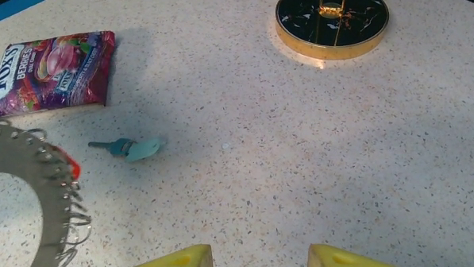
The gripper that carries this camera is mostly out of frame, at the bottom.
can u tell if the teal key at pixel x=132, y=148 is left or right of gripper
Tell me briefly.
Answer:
Looks like left.
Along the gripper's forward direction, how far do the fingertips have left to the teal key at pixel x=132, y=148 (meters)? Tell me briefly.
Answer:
0.242 metres in the pointing direction.
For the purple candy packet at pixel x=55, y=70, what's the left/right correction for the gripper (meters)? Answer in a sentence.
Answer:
It's 0.254 metres left.
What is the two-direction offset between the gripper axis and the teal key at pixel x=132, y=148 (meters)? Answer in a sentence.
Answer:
Go 0.141 metres left and 0.086 metres down.
